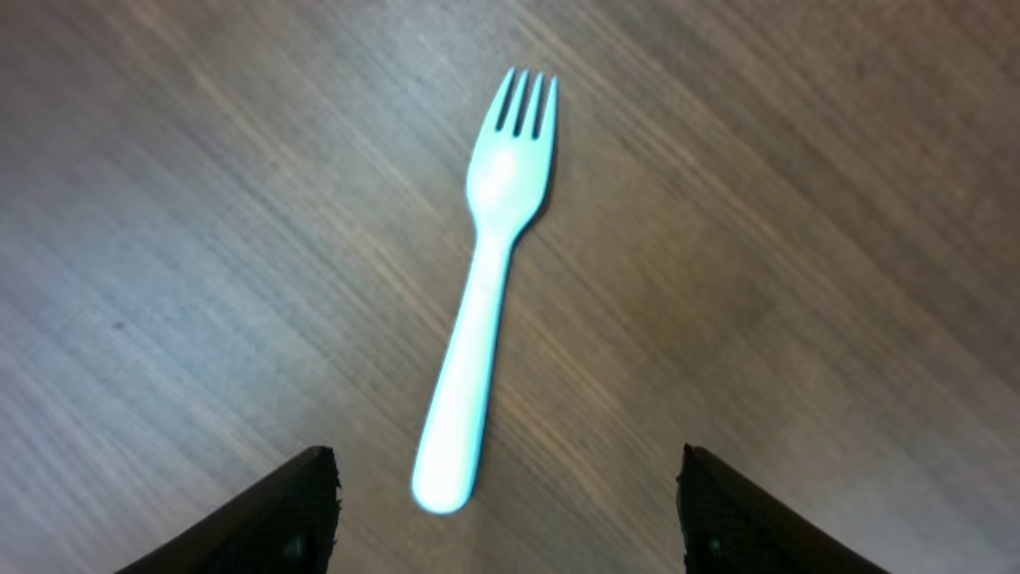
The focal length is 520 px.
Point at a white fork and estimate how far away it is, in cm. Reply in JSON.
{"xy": [512, 158], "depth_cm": 17.0}
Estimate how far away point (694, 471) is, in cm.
8.7
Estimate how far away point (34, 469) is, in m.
0.205
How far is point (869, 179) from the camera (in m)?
0.172
